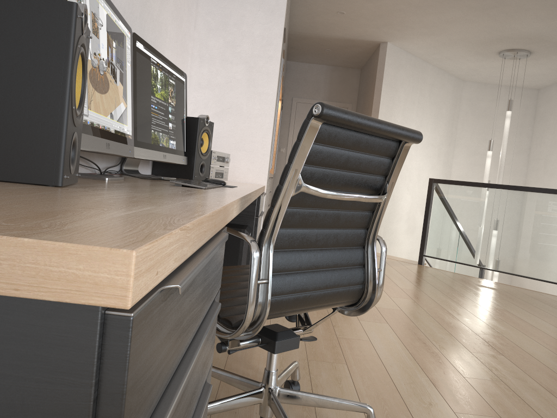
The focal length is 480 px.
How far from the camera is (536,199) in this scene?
473 centimetres

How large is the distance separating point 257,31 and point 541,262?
350 cm

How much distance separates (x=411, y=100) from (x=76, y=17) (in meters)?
6.43

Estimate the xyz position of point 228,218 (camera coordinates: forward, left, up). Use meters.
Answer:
(0.97, 0.10, -0.02)

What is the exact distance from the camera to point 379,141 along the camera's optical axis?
4.40 ft

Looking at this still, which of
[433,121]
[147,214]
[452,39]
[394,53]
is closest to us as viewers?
[147,214]

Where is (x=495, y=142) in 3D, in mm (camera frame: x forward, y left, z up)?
(7862, -3533, 1086)

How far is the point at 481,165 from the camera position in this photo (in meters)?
7.89

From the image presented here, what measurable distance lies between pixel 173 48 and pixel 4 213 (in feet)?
8.25

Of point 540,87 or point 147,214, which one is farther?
point 540,87

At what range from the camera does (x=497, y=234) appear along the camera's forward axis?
499 centimetres

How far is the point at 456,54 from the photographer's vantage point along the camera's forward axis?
21.0 ft

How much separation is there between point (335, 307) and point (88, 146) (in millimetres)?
906

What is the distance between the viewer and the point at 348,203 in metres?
1.38

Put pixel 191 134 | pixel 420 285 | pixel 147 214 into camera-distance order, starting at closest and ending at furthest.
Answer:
pixel 147 214 < pixel 191 134 < pixel 420 285

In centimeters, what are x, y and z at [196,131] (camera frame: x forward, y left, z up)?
(251, 43, 40)

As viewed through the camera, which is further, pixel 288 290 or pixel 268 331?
pixel 268 331

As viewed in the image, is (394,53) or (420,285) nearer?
(420,285)

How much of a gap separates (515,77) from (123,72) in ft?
23.3

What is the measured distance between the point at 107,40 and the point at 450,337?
2409 millimetres

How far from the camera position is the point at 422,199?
7341 millimetres

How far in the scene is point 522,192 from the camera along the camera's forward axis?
483 centimetres

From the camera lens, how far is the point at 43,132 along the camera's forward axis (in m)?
0.85
